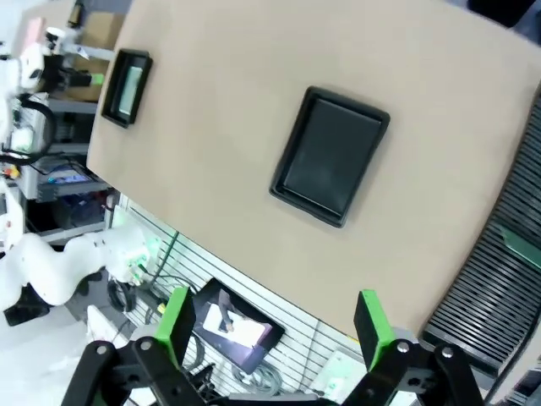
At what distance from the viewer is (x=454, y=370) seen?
0.074m

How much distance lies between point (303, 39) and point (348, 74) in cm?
10.7

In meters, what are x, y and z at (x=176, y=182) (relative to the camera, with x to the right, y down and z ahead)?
(-0.204, -0.064, 0.634)

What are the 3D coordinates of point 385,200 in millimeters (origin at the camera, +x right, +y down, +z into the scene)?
(182, -18, 456)

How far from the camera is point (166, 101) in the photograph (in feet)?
2.034

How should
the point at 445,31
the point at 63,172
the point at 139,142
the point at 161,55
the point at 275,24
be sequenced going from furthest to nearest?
the point at 63,172 > the point at 139,142 > the point at 161,55 > the point at 275,24 > the point at 445,31

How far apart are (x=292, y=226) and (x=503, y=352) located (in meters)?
0.451

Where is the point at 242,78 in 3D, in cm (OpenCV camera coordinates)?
(-5.3, -25.2, 53.4)

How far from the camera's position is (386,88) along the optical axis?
42.8cm

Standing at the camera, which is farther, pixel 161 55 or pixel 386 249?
pixel 161 55

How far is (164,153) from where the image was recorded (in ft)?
2.097

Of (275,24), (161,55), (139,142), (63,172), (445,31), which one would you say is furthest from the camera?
(63,172)

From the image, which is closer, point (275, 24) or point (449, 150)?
point (449, 150)

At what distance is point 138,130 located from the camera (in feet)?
2.197

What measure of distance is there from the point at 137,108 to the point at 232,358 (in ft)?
2.089

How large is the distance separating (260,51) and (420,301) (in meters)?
0.526

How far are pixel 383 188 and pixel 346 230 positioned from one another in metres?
0.093

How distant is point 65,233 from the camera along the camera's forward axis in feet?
6.128

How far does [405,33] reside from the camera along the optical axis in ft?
1.300

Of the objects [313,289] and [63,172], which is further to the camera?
[63,172]

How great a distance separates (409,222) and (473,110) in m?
0.207

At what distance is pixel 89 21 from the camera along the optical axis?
1.430 metres

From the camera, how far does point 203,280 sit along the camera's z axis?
0.818m
